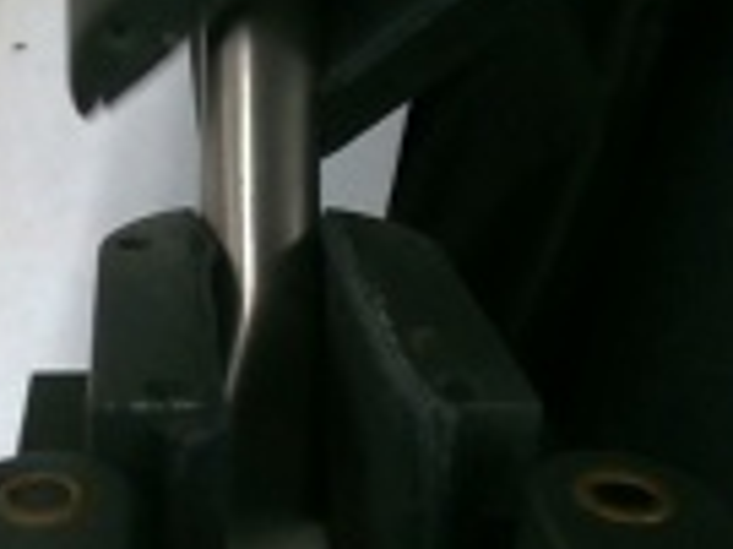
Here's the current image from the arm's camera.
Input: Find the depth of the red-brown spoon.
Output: I don't see the red-brown spoon anywhere in the frame.
